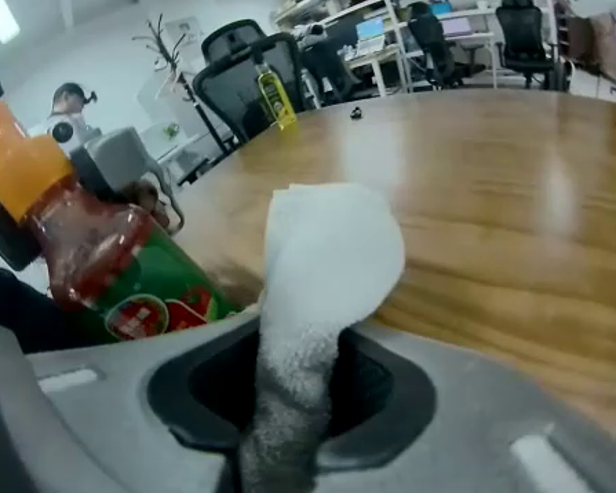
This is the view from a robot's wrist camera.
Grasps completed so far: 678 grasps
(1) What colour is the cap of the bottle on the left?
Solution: The cap is orange.
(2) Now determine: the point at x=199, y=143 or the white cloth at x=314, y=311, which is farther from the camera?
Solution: point at x=199, y=143
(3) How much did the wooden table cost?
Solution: The photo can't show what the table cost.
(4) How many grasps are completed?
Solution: 678 grasps
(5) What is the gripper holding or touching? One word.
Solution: Bottle
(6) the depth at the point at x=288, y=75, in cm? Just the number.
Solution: 74.9
